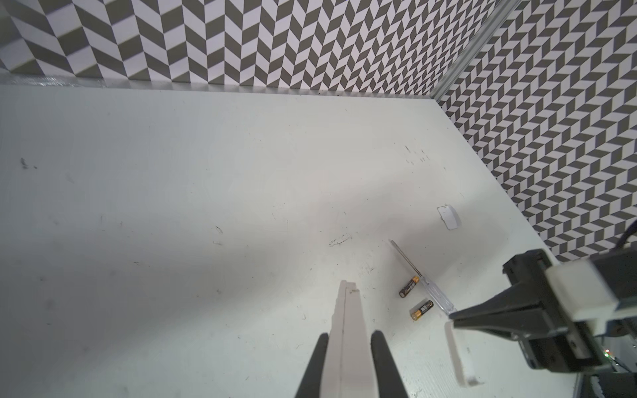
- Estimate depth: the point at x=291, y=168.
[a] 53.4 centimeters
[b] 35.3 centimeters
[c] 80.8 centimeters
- b
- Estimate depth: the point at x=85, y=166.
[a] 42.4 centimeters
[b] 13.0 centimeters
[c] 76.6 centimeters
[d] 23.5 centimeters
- d
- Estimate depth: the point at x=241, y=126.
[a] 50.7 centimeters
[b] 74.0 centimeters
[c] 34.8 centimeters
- c
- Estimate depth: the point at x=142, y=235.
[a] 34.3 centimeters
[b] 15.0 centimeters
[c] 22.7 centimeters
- c
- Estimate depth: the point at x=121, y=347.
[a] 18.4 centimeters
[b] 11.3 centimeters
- a
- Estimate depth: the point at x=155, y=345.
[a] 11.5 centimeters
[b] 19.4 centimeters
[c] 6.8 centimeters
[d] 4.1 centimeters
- b
